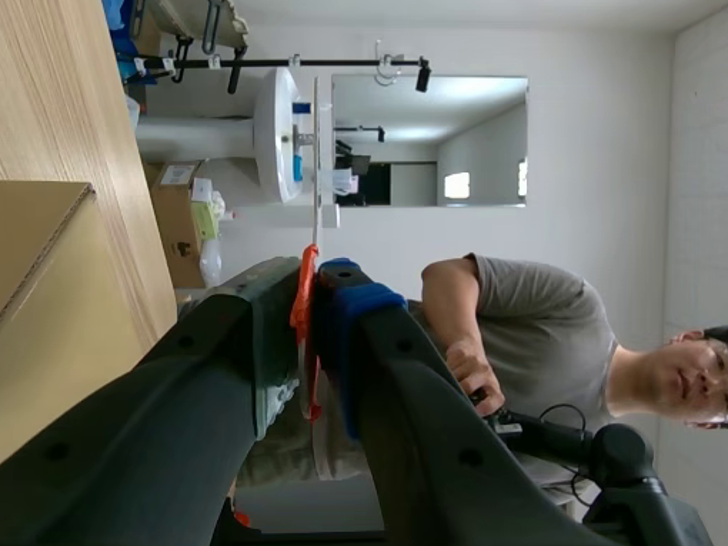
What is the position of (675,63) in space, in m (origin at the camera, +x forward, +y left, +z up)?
(2.301, -1.311, 0.883)

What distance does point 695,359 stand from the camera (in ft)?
2.779

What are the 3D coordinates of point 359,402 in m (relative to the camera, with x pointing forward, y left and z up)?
(0.101, 0.001, -0.023)

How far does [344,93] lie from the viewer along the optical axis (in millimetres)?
2431

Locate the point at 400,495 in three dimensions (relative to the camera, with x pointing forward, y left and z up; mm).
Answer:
(75, -5, -30)

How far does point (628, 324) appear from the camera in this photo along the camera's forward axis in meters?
2.484

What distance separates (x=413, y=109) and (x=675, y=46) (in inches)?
44.44

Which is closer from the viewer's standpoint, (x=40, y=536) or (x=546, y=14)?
(x=40, y=536)

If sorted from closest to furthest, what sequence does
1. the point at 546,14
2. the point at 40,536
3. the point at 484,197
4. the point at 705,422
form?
the point at 40,536
the point at 705,422
the point at 546,14
the point at 484,197

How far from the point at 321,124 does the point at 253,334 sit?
2405mm

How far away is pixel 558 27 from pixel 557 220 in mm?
800

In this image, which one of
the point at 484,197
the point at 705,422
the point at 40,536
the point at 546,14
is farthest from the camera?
the point at 484,197

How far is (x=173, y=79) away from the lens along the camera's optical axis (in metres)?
2.221

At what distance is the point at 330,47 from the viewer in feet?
7.577

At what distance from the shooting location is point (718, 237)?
211.6 cm

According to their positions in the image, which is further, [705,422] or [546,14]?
[546,14]

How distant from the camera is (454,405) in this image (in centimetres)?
7.5

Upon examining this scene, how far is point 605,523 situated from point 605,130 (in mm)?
1923

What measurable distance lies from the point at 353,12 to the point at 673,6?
119.8 centimetres

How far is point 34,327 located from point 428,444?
0.123 meters

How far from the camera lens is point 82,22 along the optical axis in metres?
0.405

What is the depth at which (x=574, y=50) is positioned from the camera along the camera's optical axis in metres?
2.311

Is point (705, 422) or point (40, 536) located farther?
point (705, 422)
